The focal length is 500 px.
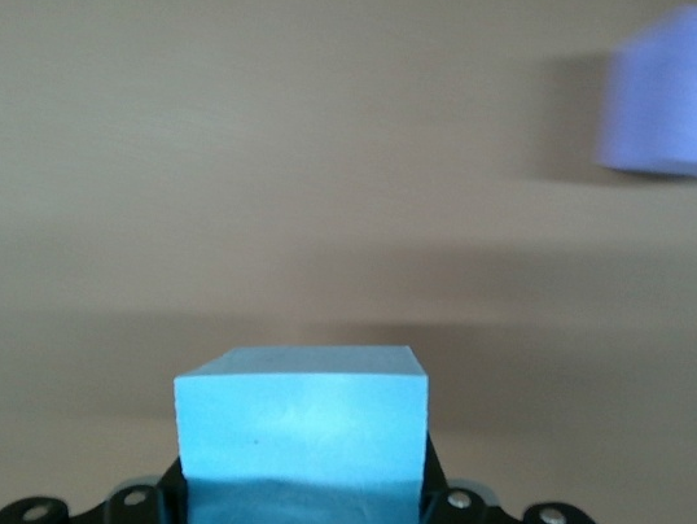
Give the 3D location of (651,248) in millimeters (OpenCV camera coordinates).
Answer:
(163, -7, 268)

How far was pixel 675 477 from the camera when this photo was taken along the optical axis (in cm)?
28.5

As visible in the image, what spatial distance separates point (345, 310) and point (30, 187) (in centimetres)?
18.5

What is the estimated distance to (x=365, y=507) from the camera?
0.393 feet

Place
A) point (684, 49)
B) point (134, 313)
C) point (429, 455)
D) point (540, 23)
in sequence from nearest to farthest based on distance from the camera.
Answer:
point (429, 455)
point (684, 49)
point (540, 23)
point (134, 313)

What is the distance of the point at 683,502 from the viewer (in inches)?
11.31

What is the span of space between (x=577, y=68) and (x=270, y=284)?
0.20 m

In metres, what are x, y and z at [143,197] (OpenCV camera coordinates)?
(-0.112, -0.035, 0.273)

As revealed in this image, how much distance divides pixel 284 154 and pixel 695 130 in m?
0.19

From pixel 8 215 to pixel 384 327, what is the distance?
0.22 metres

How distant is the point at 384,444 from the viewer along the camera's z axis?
0.391 ft

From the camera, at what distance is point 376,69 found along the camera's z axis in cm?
26.0

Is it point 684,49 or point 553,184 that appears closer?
point 684,49

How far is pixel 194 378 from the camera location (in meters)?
0.12

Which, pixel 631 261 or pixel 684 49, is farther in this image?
pixel 631 261

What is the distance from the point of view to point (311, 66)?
261 mm

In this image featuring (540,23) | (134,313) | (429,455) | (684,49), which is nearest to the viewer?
(429,455)

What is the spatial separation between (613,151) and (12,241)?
328mm

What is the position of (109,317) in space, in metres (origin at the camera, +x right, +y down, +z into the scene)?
(-0.135, 0.031, 0.282)

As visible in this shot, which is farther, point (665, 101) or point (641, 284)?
point (641, 284)

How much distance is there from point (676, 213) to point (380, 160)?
16.1 centimetres

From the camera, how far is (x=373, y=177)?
26.8 cm

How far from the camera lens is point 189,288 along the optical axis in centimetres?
27.9
